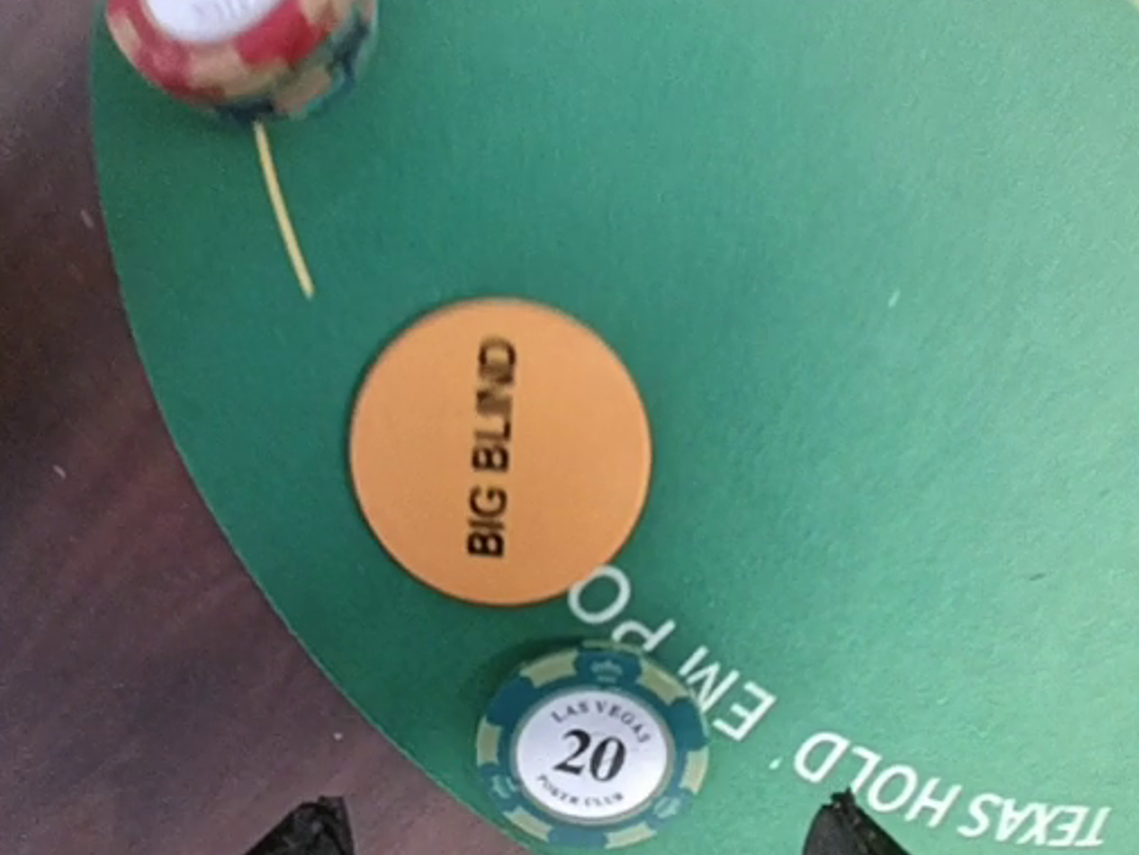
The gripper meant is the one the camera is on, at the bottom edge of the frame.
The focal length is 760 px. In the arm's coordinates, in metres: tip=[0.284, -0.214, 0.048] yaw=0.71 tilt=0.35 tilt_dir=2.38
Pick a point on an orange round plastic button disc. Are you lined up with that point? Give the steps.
Orange round plastic button disc: pixel (500, 426)
Where the gripper would land: (586, 751)
Error right in the picture ≈ -0.013 m
Error up in the picture ≈ 0.056 m
Picture right, in the arm's axes = (cos(yaw), sin(yaw)) = (cos(0.71), sin(0.71)) = (0.758, 0.652)
Picture up, in the arm's axes = (-sin(yaw), cos(yaw)) = (-0.652, 0.758)
Move = error right × picture right + error up × picture up = -0.013 × (0.758, 0.652) + 0.056 × (-0.652, 0.758) = (-0.046, 0.034) m
Target = tip + move = (0.284, -0.214) + (-0.046, 0.034) = (0.238, -0.180) m
Distance to move = √((-0.046)² + 0.034²) = 0.057 m
Lined up (within 0.02 m)? 0.057 ≥ 0.02, so no
